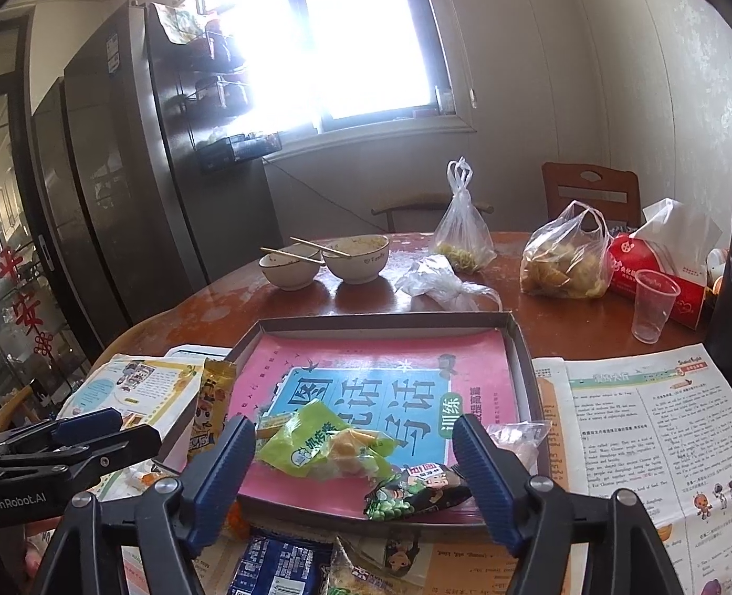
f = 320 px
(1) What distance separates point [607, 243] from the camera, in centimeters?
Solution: 35.3 cm
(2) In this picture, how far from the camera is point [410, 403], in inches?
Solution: 10.5 in
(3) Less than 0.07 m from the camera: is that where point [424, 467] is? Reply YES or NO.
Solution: NO
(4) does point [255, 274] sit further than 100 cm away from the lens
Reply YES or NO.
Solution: NO
